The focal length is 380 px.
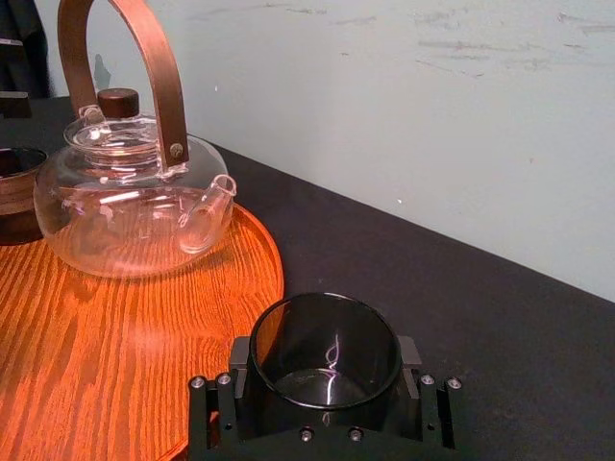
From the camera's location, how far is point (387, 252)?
1.078 ft

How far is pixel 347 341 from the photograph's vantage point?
194mm

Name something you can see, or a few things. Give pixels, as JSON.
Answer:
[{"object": "glass", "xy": [326, 336]}]

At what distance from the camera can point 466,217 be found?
0.35 meters

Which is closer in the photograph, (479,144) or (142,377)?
(142,377)

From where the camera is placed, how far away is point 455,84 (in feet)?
1.03

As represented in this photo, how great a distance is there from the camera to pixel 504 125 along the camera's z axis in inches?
11.94

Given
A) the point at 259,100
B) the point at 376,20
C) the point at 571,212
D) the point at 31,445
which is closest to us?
the point at 31,445

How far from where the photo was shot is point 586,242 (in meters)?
0.30

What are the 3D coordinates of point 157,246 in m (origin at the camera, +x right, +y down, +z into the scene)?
(-0.103, 0.007, 0.256)

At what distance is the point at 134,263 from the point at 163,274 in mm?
26

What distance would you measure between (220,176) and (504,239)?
0.836 feet

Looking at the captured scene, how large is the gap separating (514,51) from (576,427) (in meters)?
0.25

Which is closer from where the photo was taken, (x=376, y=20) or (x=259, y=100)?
(x=376, y=20)

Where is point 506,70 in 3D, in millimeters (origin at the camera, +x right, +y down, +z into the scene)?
(151, -127, 288)

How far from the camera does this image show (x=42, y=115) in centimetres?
62.7

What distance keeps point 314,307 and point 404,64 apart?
0.828 ft

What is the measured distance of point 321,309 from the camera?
0.624 feet
